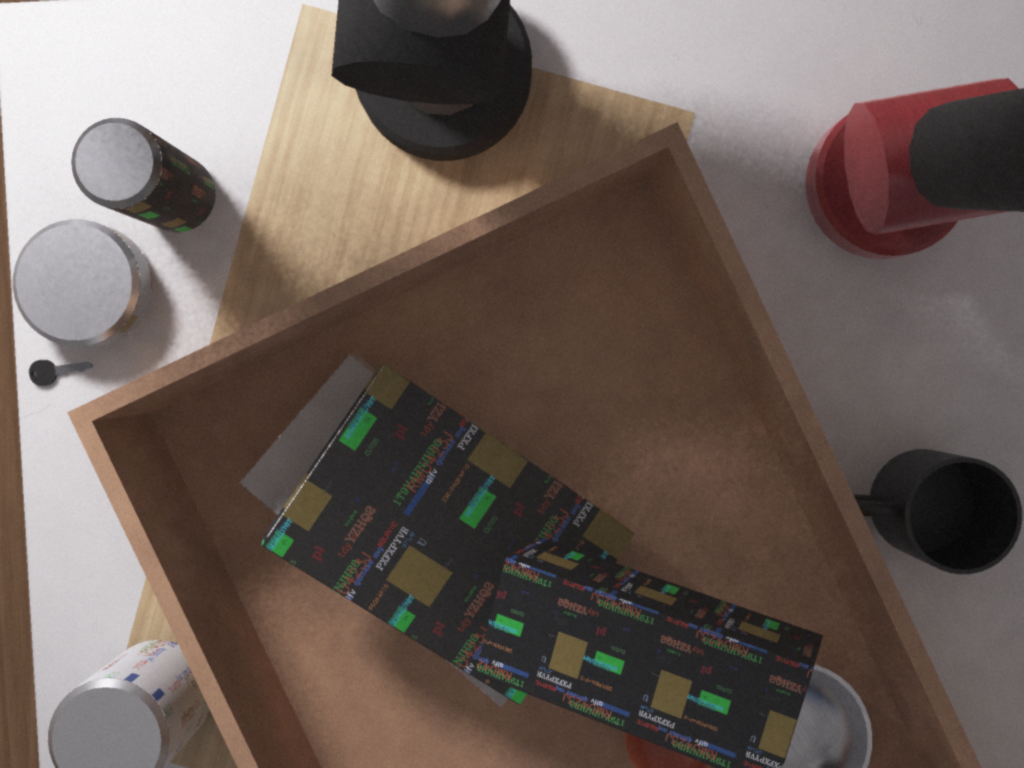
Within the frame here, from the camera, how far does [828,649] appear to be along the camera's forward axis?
824 millimetres

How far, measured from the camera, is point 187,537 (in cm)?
77.5

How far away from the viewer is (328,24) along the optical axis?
82.1 centimetres

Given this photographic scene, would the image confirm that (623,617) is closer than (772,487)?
Yes

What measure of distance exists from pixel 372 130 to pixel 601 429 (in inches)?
10.24

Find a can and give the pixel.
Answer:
[129, 712]

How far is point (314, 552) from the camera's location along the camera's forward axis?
0.732m

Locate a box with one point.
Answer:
[648, 656]

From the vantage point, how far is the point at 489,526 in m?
0.750

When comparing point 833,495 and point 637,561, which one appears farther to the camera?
point 637,561

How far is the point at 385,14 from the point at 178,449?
36.4 centimetres

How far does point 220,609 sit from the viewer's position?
0.773m

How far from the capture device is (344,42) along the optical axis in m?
0.613

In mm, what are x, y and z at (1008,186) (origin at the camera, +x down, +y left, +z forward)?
(-93, -234, 560)

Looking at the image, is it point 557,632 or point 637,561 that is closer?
point 557,632

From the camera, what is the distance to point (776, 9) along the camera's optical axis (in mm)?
821

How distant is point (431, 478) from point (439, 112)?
240mm

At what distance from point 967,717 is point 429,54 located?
1.915 feet

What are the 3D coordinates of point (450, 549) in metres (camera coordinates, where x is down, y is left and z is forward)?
(0.104, 0.039, 0.747)
